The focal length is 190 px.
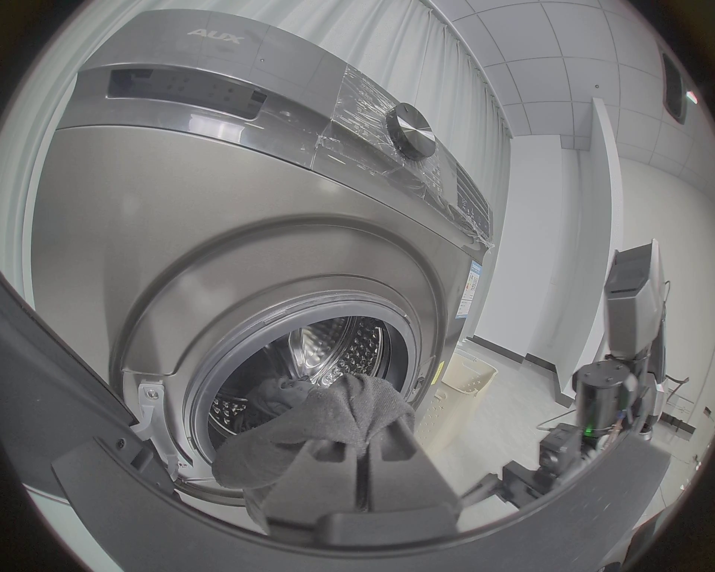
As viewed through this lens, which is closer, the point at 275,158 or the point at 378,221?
the point at 275,158

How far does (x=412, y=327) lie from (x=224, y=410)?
47.4 centimetres

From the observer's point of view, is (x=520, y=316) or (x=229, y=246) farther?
(x=520, y=316)

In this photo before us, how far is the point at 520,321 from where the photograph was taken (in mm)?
1777

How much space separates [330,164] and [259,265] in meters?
0.091

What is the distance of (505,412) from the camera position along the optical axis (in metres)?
0.877

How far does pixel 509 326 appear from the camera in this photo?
1.864 metres

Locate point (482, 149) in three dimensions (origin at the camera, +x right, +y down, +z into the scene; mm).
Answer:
(1105, -1205, 1297)

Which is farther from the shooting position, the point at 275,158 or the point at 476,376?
the point at 476,376

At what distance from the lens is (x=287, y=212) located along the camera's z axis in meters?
0.124

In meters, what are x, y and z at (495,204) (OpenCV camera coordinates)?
(1.444, -0.844, 1.651)

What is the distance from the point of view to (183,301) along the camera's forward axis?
0.105 meters

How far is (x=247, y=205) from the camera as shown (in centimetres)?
10.8

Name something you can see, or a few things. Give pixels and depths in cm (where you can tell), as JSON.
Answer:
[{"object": "washing machine", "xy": [224, 186], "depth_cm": 9.6}, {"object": "long dark garment", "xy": [328, 418]}, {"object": "cream laundry basket", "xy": [465, 373], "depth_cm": 81.7}]

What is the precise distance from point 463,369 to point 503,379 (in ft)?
3.211

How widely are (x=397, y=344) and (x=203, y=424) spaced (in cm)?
26.6

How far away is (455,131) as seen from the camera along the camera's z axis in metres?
1.027

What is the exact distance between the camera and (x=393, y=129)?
141 millimetres
